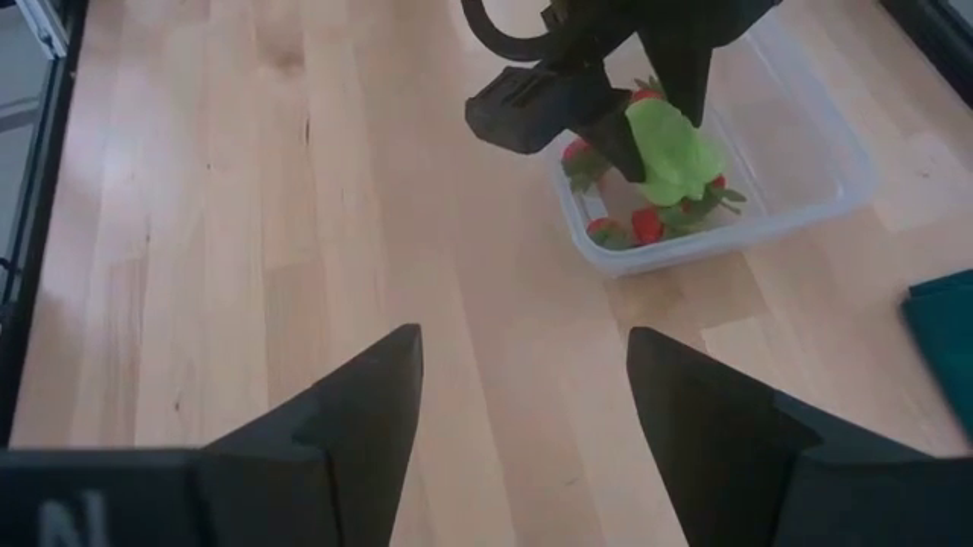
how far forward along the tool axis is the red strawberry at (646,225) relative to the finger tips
About 21.4 cm

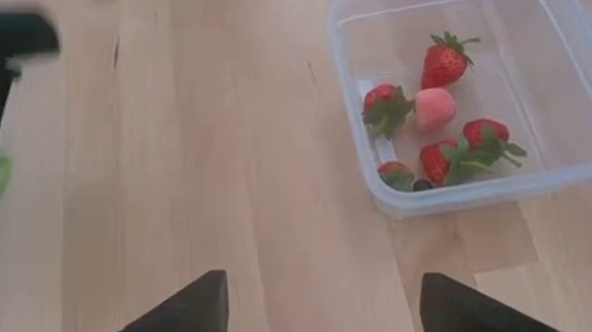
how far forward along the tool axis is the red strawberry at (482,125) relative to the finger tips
About 22.3 cm

